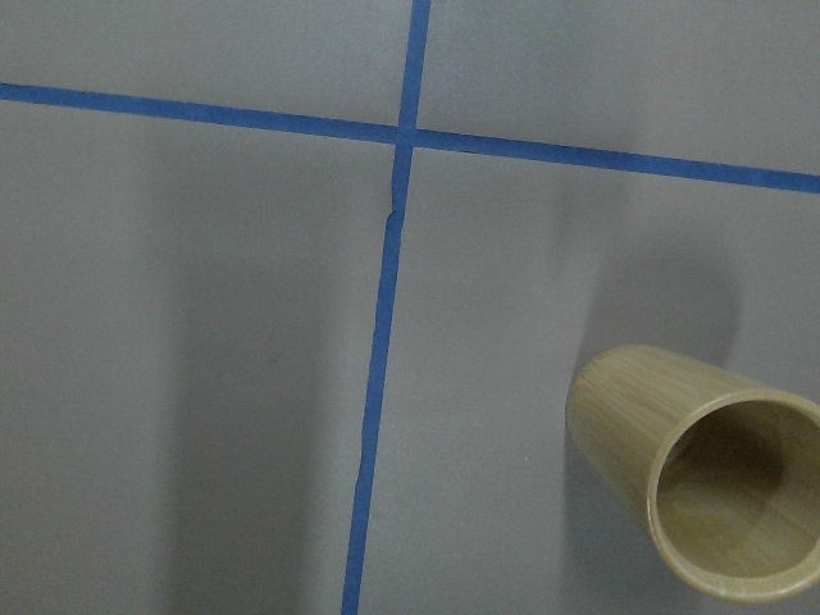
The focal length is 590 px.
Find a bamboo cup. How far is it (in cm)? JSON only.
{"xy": [707, 451], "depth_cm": 32.2}
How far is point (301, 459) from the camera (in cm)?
35.6
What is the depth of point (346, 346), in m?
0.350
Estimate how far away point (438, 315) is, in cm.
34.8
